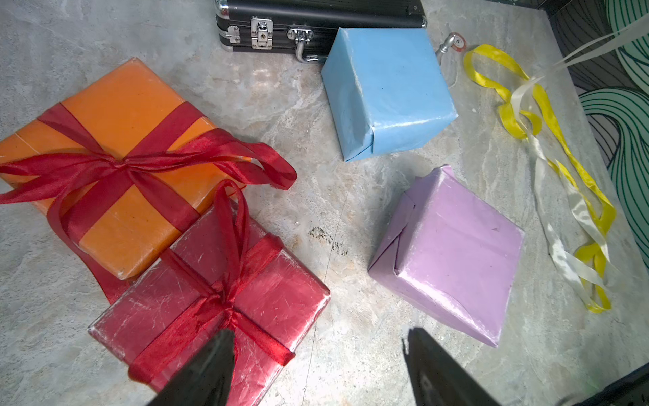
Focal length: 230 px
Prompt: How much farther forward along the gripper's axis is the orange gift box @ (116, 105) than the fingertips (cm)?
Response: Close to 14.7cm.

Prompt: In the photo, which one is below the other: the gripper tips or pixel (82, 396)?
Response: Pixel (82, 396) appears below the gripper tips in the photo.

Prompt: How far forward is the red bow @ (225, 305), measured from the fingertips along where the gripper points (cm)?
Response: Around 6.2cm to go.

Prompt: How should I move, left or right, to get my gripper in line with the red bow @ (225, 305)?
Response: Should be left.

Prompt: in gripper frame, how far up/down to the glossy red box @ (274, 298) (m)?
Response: The up/down offset of the glossy red box @ (274, 298) from the tool axis, in the tool frame, is 0.065m down.

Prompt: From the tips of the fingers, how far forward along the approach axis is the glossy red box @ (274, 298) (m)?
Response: 0.078m more.

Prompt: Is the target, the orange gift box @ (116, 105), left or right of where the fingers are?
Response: Should be left.

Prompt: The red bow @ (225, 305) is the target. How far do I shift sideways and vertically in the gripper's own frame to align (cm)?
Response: To center the red bow @ (225, 305) on the tool axis, the gripper moves 7.3cm to the left and 5.4cm down.

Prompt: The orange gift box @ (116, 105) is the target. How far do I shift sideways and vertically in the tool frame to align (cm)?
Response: The gripper should go 17.4cm to the left and 7.3cm up.

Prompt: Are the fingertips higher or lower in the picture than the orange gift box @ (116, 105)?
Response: The fingertips are lower in the picture.

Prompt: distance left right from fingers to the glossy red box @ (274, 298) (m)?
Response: Just about 0.039m to the left.

